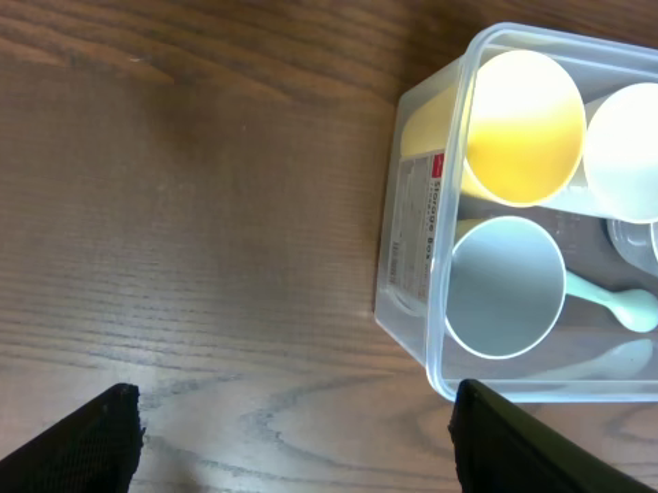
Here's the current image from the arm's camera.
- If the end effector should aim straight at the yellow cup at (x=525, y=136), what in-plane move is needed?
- Right: 13.4 cm, up: 2.2 cm
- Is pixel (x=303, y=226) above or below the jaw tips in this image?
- Above
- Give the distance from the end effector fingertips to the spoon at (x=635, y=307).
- 37.9 cm
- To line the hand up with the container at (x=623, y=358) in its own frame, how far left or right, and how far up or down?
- Right: 25.3 cm, down: 14.7 cm
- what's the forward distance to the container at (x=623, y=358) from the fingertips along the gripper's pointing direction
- 19.8 cm
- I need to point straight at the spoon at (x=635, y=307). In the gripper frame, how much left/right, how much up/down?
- Right: 27.6 cm, down: 12.2 cm
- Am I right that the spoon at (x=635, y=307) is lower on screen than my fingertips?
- No
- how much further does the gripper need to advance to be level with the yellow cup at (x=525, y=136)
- 18.6 cm
